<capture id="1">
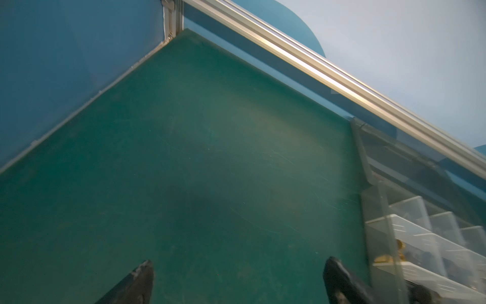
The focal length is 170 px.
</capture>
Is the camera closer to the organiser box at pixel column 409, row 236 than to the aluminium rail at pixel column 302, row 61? yes
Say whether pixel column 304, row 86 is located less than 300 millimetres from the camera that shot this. no
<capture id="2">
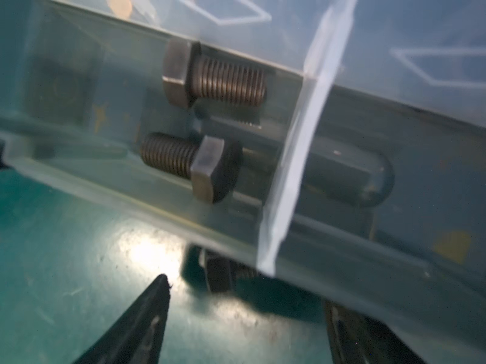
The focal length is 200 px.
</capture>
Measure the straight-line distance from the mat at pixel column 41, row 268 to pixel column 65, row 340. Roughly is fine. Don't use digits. forty millimetres
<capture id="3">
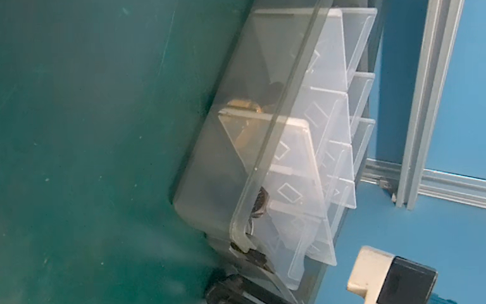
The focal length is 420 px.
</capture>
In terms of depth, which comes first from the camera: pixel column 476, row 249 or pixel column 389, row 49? pixel column 389, row 49
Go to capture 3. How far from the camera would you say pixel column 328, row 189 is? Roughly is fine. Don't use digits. three hundred sixty-four millimetres
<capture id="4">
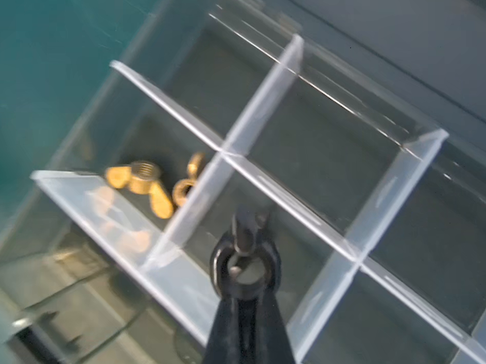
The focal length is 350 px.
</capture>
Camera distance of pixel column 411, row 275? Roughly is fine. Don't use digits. two hundred millimetres
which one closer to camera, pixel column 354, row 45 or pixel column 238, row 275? pixel column 238, row 275
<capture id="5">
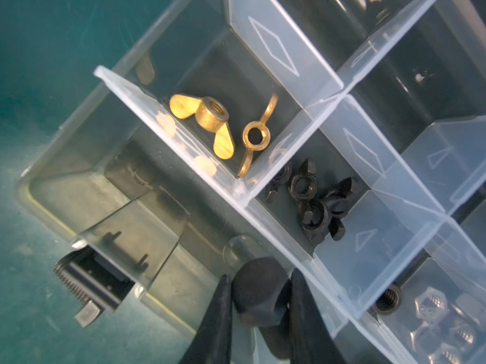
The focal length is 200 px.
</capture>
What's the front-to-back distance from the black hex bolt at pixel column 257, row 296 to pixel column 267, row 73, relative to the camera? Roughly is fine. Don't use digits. fifty-four millimetres
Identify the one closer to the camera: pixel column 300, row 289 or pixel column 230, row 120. pixel column 300, row 289
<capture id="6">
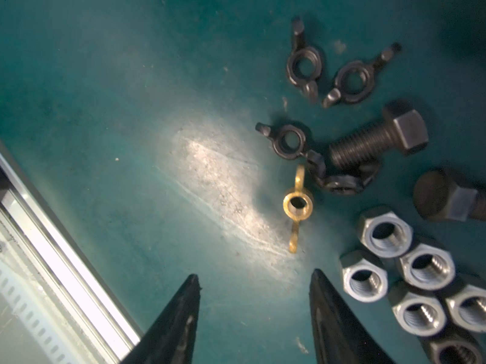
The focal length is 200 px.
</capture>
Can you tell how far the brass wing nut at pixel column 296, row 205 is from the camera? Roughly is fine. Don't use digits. one hundred thirty millimetres
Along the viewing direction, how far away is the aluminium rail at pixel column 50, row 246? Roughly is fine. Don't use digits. two hundred millimetres
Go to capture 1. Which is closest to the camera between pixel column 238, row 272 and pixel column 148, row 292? pixel column 148, row 292
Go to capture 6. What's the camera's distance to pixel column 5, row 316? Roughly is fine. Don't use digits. two hundred thirty-five millimetres
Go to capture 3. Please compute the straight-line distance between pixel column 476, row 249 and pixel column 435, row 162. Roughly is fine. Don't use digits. one hundred forty-eight millimetres
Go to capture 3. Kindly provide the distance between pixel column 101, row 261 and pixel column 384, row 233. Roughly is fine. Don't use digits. seven hundred thirteen millimetres
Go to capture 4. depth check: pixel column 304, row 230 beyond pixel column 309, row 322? yes
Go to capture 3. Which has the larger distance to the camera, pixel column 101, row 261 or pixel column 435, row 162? pixel column 435, row 162
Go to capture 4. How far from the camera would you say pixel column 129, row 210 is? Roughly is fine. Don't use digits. two hundred ten millimetres
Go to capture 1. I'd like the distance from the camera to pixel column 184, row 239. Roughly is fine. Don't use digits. two hundred two millimetres
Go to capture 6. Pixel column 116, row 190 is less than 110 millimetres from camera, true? no
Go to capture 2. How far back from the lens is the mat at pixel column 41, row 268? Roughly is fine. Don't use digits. one hundred fourteen millimetres
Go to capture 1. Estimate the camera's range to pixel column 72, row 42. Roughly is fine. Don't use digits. two hundred thirty-nine millimetres
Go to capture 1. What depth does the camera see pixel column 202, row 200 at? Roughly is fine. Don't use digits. two hundred twenty-seven millimetres
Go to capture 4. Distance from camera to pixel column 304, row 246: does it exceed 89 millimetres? yes
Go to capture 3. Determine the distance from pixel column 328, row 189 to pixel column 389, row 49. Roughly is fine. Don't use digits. three hundred twenty-seven millimetres
